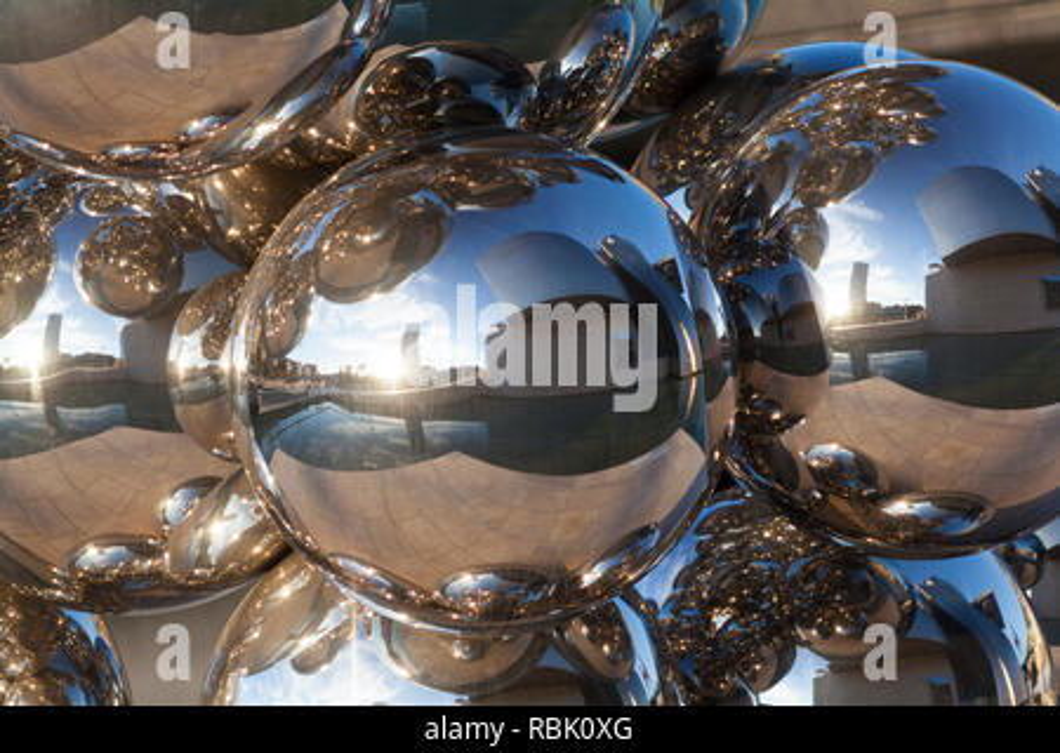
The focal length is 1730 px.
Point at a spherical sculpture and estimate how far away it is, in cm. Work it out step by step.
Location: (484, 377)
Edge pixels: (239, 325), (724, 429)
Apparent size = √((724 − 239)² + (429 − 325)²) = 496 px
True size ≈ 99.0 cm
Distance from the camera = focal length × true size / apparent size = 1730 × 99.0 / 496 = 345.3 cm
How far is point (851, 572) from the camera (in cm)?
463.6
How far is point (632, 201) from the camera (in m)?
3.604
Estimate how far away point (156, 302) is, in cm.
417.5
